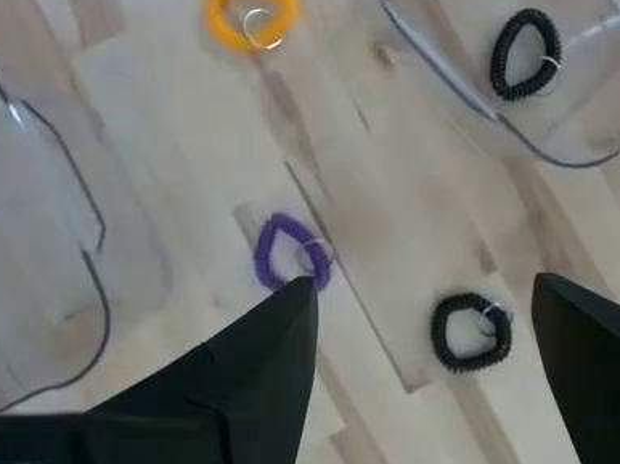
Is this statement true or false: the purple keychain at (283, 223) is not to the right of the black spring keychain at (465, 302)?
True.
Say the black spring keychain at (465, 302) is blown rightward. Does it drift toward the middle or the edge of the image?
The edge.
